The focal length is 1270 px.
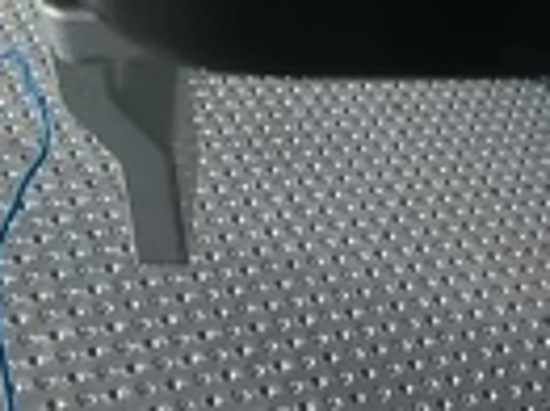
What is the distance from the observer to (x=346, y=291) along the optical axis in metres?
0.678

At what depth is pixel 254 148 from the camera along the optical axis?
0.770m

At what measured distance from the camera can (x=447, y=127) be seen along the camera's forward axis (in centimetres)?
84.8

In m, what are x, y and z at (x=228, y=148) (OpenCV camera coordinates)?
(-0.028, -0.034, 0.763)

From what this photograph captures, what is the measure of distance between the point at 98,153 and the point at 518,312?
25.2 centimetres

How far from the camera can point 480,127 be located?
2.818 feet

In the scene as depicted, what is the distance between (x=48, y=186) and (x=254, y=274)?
4.83 inches

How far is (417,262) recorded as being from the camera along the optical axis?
2.345 feet

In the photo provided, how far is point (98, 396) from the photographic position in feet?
1.881

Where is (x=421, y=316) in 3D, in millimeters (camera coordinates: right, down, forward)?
(78, 59, 675)

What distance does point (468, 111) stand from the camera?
2.864 ft

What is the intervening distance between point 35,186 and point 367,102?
0.839 ft

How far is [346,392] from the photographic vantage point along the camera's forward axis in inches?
24.19

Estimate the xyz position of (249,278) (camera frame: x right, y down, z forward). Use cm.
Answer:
(-1.3, 3.8, 66.8)

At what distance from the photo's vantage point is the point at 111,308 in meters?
0.624
